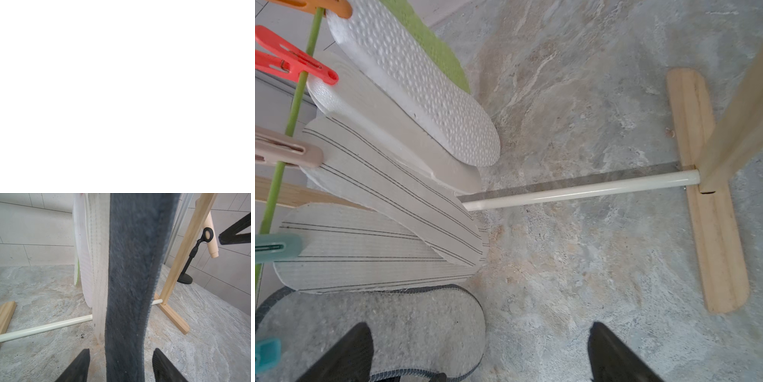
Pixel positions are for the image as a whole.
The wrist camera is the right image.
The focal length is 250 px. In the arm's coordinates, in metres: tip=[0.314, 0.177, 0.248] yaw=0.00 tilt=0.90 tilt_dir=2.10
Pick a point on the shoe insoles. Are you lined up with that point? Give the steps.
Shoe insoles: pixel (399, 198)
Where the gripper would land if lowered vertically: (591, 289)
Gap right in the image ≈ -0.130 m
Gap up in the image ≈ 0.079 m
Image right, in the arm's axes = (cos(yaw), sin(yaw)) = (cos(0.00), sin(0.00)) = (1.000, 0.000)
Image up, in the arm's axes = (-sin(yaw), cos(yaw)) = (0.000, 1.000)
Move = gap right × image right + gap up × image up = -0.130 × (1.000, 0.000) + 0.079 × (0.000, 1.000) = (-0.130, 0.079) m
New position = tip + move = (0.314, 0.177) + (-0.130, 0.079) = (0.184, 0.256) m
Length of the move = √((-0.130)² + 0.079²) = 0.152 m
Lined up (within 0.02 m)? 0.152 ≥ 0.02, so no
